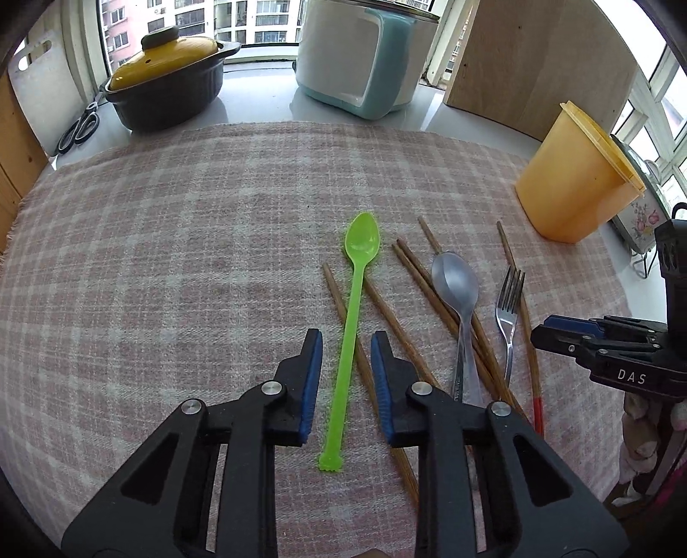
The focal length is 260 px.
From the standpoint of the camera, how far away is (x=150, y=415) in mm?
112

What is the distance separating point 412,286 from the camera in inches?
7.27

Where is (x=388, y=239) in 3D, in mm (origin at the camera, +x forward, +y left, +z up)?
(199, -33, 24)

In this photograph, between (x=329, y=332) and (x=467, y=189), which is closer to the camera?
(x=329, y=332)

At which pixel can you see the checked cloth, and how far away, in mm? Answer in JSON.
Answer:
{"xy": [171, 257], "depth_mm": 161}

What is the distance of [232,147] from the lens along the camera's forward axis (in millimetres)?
220

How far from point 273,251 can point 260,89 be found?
0.267m

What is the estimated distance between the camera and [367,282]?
0.176 m

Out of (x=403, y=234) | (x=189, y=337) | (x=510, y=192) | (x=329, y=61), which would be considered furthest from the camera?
(x=510, y=192)

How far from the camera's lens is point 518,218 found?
248 millimetres

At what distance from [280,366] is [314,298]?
0.258ft

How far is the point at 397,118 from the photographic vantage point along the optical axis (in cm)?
29.4

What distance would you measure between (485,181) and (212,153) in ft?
0.965

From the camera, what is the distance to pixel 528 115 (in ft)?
1.187

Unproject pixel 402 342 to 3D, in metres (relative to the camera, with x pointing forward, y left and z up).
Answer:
(0.161, -0.036, -0.045)

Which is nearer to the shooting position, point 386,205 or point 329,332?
point 329,332

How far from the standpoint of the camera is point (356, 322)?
0.157 meters

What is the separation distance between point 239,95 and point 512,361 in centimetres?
42.3
